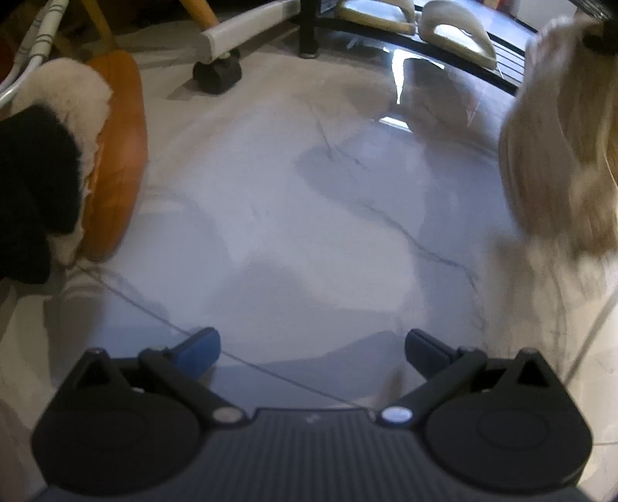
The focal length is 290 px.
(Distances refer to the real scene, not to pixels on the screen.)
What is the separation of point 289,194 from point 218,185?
52 mm

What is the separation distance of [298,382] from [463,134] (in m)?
0.27

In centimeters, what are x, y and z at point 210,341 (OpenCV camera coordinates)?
(-4.4, 3.7, 11.8)

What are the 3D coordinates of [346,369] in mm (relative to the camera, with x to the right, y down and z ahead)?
(20, 57, 139)

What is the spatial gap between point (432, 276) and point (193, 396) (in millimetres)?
149

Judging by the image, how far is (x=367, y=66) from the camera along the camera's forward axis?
0.29 meters

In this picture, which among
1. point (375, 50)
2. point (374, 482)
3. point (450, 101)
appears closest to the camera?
point (374, 482)

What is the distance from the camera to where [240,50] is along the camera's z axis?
308 millimetres

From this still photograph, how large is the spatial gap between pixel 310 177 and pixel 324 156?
0.081ft

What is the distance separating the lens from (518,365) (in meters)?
0.07

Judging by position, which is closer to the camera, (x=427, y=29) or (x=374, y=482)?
(x=374, y=482)

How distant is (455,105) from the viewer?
0.870 ft

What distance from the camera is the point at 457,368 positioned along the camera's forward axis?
0.251 ft

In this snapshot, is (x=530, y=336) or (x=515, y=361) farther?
(x=530, y=336)

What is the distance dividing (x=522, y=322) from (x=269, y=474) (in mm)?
191

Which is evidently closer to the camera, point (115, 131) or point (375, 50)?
point (115, 131)

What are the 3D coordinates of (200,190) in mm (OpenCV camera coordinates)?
(-77, -49, 189)

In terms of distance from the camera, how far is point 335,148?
212mm

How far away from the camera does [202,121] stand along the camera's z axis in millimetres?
228

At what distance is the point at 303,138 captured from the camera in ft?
0.71

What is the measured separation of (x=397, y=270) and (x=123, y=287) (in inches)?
6.76

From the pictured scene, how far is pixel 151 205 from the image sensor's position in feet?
0.60

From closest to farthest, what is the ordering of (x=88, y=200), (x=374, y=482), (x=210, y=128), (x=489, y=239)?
(x=374, y=482) → (x=88, y=200) → (x=489, y=239) → (x=210, y=128)
